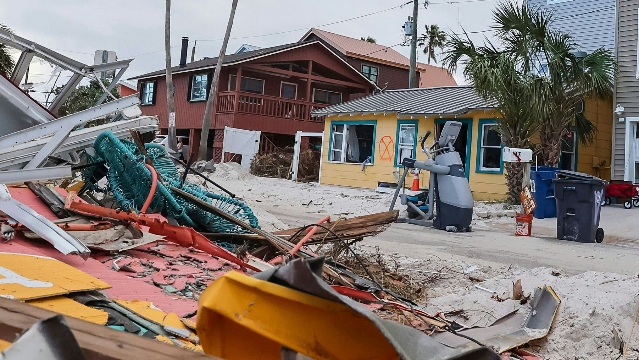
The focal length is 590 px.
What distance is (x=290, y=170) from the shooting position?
26.7m

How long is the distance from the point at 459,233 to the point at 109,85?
23.9 ft

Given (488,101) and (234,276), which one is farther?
(488,101)

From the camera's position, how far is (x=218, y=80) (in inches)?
1188

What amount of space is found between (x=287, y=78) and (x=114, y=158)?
1075 inches

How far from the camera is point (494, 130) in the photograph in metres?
17.9

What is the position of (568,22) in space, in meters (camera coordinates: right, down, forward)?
(9.10, -5.75, 20.94)

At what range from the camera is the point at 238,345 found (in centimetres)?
180

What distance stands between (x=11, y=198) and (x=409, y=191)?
49.4 ft

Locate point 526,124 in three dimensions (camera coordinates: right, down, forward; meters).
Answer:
(5.54, -1.49, 15.35)

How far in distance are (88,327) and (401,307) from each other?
2925mm

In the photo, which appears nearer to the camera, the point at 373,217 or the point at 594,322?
the point at 594,322

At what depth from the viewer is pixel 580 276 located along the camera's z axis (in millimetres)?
4996

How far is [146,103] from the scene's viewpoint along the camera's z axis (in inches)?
1506

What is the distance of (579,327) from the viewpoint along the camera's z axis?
3.84 metres

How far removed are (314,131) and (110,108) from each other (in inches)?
1053

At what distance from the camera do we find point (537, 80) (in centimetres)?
1509

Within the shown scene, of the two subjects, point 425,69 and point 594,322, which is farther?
point 425,69

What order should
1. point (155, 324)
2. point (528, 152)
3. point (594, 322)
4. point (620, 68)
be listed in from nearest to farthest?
point (155, 324), point (594, 322), point (528, 152), point (620, 68)

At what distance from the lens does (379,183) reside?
21.3m

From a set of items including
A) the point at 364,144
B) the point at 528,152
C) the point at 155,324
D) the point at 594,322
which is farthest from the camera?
the point at 364,144

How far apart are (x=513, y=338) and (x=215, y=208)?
3.10m

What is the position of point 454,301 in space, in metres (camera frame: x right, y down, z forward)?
(1.21, 1.09, 5.15)
